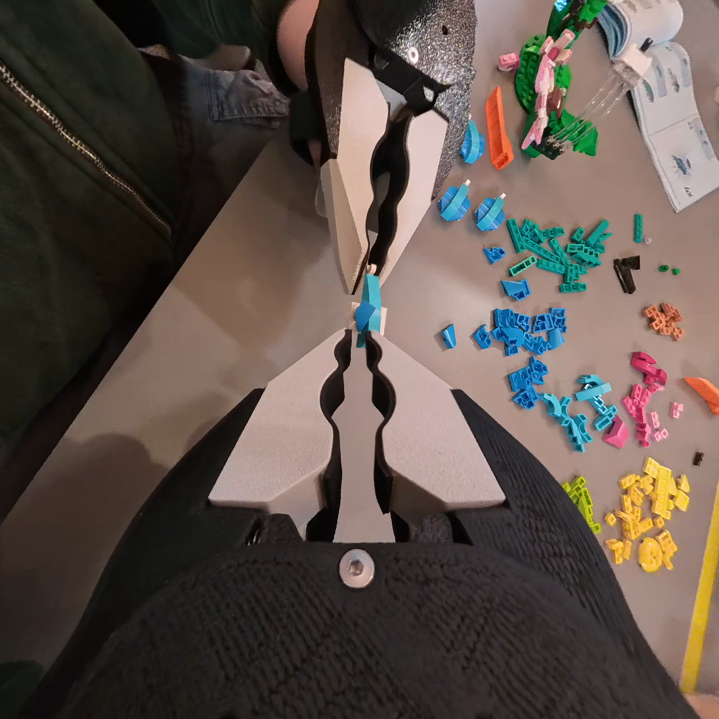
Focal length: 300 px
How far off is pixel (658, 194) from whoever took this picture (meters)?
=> 0.356
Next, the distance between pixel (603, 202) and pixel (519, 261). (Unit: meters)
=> 0.144
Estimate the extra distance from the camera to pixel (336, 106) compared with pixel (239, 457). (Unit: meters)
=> 0.060
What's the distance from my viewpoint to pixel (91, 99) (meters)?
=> 0.165
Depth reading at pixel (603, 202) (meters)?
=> 0.327
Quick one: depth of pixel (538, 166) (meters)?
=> 0.302
